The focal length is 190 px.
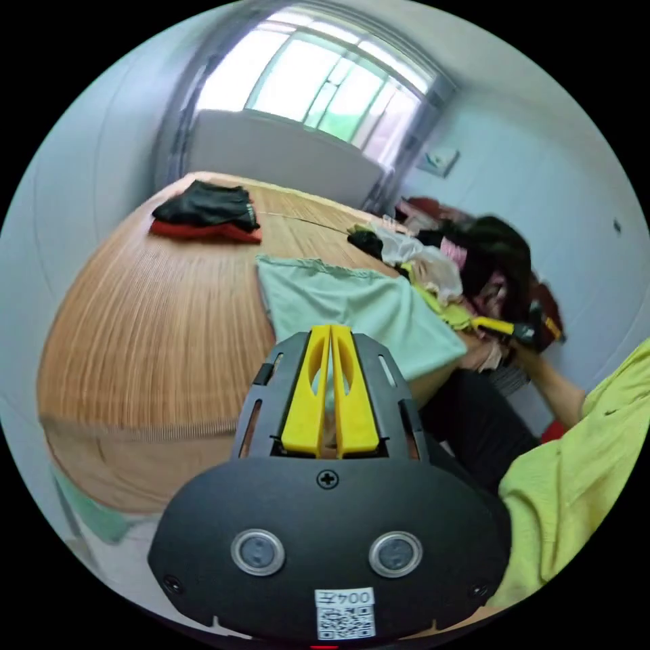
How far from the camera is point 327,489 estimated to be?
0.141 feet

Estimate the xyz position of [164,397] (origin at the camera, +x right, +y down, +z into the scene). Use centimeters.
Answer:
(-17.8, 7.1, 15.6)

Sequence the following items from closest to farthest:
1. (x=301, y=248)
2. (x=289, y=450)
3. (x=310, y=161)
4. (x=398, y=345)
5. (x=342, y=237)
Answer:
(x=289, y=450) → (x=398, y=345) → (x=301, y=248) → (x=342, y=237) → (x=310, y=161)

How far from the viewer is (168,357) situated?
18.6cm

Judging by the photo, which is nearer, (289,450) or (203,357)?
(289,450)

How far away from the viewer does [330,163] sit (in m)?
1.577

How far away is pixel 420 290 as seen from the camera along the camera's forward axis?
0.663m

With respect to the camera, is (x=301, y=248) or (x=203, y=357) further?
(x=301, y=248)

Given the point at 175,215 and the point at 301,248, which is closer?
the point at 175,215

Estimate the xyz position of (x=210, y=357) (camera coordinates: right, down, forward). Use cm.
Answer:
(-14.7, 3.2, 21.6)

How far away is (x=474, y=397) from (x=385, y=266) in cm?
55.8

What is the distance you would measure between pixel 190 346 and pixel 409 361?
36.5 centimetres

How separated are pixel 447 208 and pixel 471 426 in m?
2.091

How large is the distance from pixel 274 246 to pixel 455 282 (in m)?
0.690

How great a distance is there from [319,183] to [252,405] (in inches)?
92.45

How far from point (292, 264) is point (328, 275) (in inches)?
3.60

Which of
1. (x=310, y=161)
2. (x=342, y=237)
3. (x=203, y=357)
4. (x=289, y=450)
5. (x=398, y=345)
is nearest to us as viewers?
(x=289, y=450)

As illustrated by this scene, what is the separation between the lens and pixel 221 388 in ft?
0.642

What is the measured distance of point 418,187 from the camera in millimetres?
1751

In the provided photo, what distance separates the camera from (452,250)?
708mm

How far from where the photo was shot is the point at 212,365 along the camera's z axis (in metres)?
0.209

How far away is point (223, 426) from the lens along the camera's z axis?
17.0 centimetres

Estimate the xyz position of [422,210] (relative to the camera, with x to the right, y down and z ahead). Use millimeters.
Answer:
(1045, -1332, 1699)
